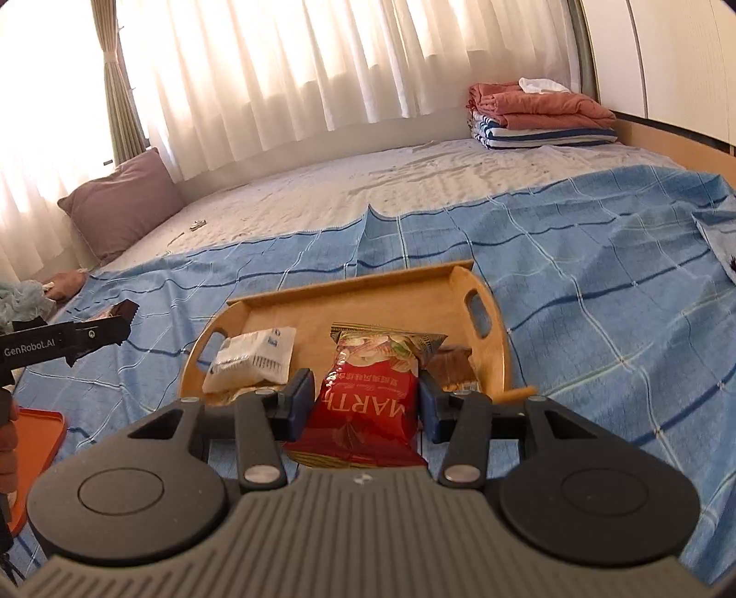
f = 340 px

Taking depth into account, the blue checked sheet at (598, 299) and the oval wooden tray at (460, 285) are 181mm apart.
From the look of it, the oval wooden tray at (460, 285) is 427mm from the camera.
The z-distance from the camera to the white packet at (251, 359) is 351mm.
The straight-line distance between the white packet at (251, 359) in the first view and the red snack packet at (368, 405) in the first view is 266mm.
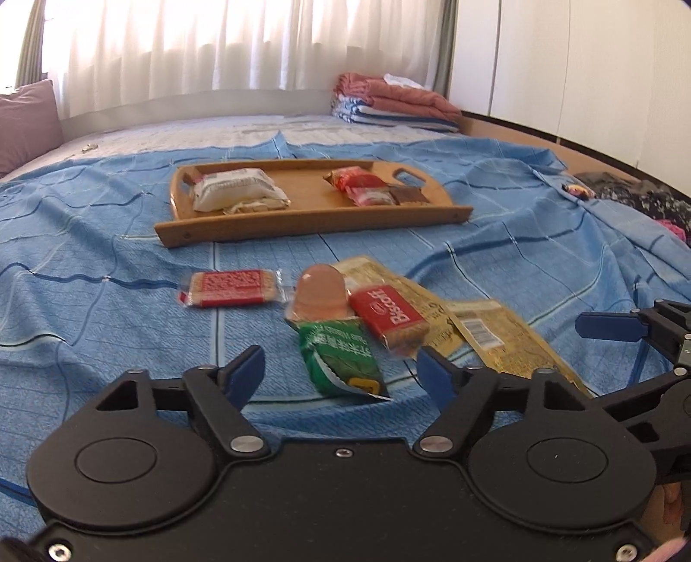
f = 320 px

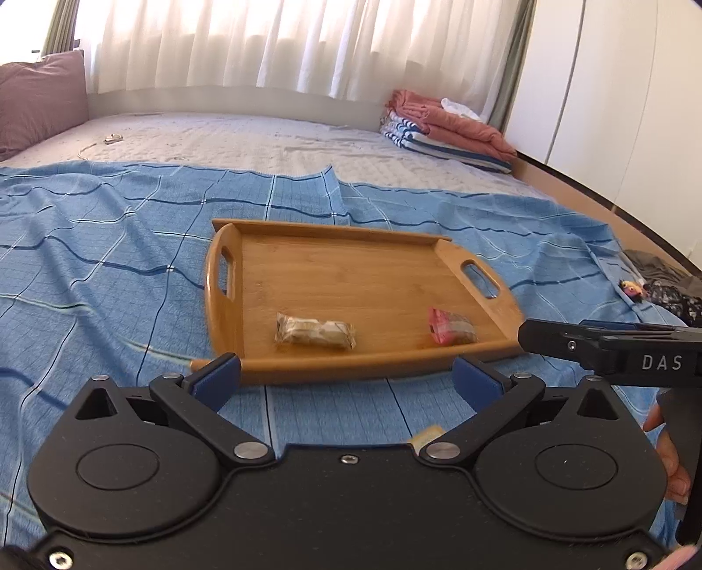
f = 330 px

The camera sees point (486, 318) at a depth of 383mm.
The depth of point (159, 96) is 1172mm.
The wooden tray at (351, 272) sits 403mm from the camera.
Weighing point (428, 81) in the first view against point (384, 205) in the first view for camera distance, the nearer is point (384, 205) in the first view.
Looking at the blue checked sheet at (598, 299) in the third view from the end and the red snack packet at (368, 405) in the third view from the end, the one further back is the blue checked sheet.
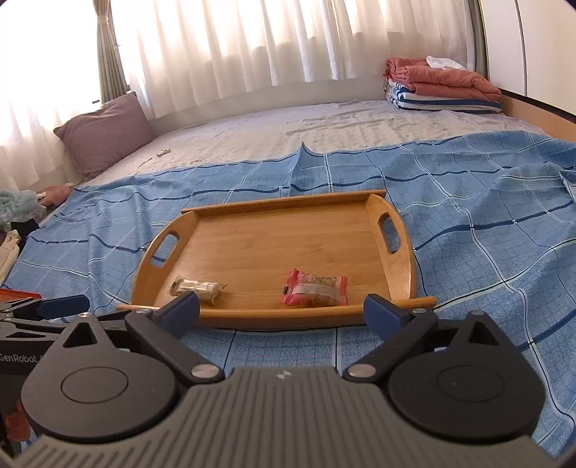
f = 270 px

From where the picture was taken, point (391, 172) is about 503mm away.
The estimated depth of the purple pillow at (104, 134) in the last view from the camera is 1195mm.
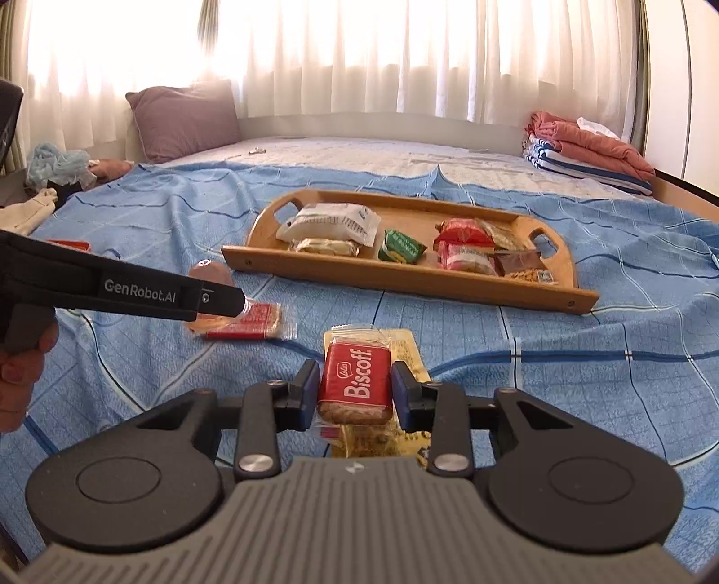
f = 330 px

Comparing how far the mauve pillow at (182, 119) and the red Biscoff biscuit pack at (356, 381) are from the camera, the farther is the mauve pillow.
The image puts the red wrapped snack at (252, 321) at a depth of 240mm.
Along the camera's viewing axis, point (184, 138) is 1291mm out.
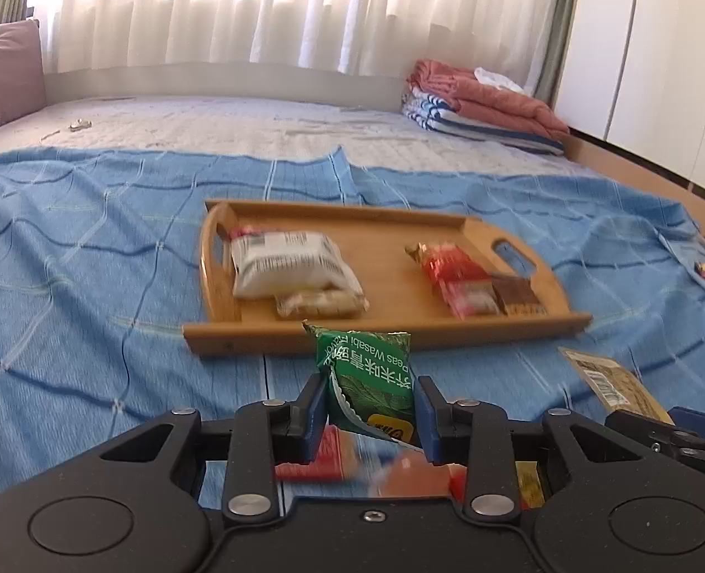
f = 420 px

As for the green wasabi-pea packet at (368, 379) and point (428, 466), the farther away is point (428, 466).
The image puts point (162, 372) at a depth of 237mm.
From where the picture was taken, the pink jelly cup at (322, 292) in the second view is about 206mm away.
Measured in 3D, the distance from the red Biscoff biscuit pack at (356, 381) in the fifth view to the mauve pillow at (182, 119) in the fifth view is 1602mm.
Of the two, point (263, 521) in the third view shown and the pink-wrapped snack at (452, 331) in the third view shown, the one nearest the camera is point (263, 521) in the third view shown.
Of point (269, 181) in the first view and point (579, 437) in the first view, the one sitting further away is point (269, 181) in the first view.
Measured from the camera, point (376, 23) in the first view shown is 1132mm away.
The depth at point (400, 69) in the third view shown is 1385mm.
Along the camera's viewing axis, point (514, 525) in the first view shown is 41mm out.
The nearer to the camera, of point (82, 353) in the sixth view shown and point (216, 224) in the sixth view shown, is point (82, 353) in the sixth view shown.
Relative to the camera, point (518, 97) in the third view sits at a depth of 1307mm.
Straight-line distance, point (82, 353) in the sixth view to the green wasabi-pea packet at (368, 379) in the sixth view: 227mm.
